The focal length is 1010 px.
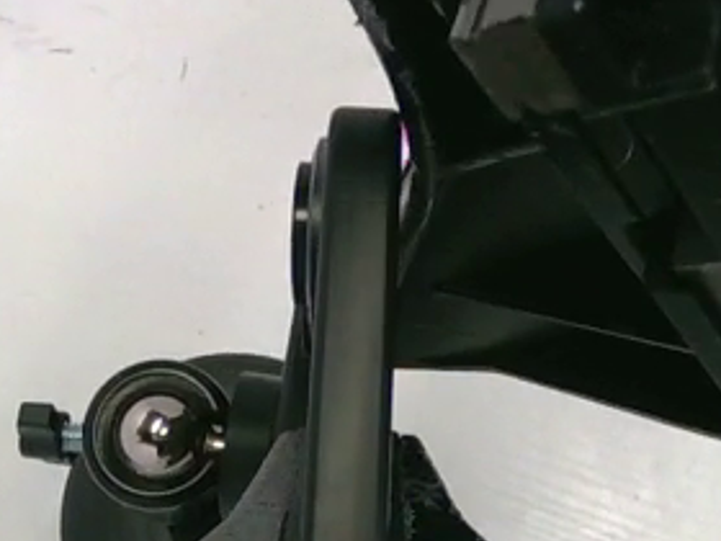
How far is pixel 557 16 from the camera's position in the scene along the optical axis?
79 millimetres

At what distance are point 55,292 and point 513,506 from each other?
0.211m

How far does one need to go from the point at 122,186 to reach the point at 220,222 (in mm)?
51

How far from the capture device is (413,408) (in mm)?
380

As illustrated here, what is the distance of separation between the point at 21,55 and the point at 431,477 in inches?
17.04

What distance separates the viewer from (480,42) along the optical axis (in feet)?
0.281

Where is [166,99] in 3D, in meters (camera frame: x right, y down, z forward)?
(-0.089, -0.078, 0.471)

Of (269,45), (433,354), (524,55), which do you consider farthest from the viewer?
(269,45)

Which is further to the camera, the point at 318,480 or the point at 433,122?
the point at 433,122

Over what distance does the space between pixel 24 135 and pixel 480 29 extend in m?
0.424

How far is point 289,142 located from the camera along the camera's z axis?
449 millimetres

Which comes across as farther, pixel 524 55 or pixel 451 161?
pixel 451 161

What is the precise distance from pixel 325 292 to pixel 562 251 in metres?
0.042

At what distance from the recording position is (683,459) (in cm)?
35.7

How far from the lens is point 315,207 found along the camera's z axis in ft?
0.402

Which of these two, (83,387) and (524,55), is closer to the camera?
(524,55)

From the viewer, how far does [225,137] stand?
1.493 feet

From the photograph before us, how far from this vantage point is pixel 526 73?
8.7 cm

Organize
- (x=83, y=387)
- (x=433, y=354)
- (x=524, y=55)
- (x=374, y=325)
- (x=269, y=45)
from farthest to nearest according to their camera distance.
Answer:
(x=269, y=45), (x=83, y=387), (x=433, y=354), (x=374, y=325), (x=524, y=55)

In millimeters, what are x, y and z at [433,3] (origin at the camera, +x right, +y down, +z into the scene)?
(8, -28, 109)

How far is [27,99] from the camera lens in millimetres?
483

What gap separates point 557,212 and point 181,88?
0.364 m

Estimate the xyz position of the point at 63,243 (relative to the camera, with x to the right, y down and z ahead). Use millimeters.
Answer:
(-129, -11, 440)
